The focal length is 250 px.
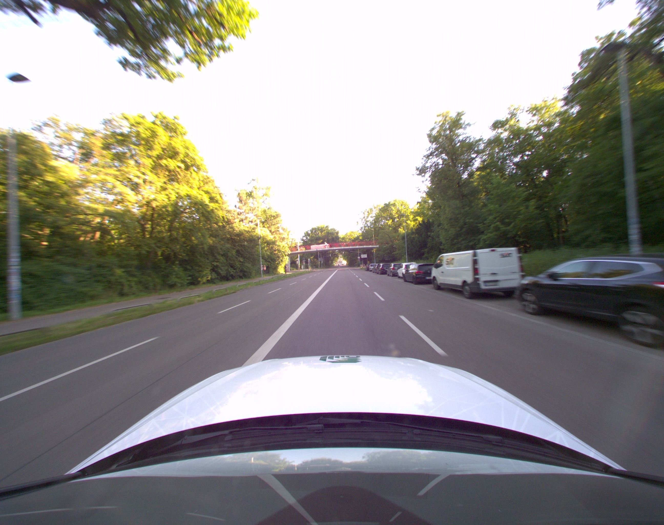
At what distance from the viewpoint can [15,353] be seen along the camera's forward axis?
5439mm

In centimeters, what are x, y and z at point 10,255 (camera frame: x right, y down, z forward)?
(-1263, -21, 961)

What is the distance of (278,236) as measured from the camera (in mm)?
50557

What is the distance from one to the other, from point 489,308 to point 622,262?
11.9 ft

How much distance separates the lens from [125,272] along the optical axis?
49.5 feet

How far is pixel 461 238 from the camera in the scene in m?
23.2

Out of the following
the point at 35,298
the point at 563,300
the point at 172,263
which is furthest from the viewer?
the point at 172,263

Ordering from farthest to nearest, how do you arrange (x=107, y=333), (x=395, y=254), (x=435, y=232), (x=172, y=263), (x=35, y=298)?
(x=395, y=254)
(x=435, y=232)
(x=172, y=263)
(x=35, y=298)
(x=107, y=333)

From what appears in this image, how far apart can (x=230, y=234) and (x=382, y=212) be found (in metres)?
53.4

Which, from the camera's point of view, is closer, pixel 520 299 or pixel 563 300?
pixel 563 300

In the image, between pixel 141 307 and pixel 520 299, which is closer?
pixel 520 299

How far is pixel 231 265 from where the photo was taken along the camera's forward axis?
1072 inches

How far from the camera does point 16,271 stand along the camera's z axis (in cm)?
879

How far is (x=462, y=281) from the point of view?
10.5 meters

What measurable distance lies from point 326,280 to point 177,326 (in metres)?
15.8

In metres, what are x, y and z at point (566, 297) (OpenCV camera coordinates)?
(5.34, 0.83, 5.77)

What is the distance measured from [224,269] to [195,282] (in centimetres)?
360

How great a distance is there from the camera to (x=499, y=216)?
720 inches

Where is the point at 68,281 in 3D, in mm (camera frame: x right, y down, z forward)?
(-12272, 935, 11387)

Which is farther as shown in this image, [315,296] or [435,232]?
[435,232]

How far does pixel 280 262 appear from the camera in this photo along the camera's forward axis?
48084mm

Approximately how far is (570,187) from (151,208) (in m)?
26.2

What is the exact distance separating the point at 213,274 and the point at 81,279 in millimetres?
10947
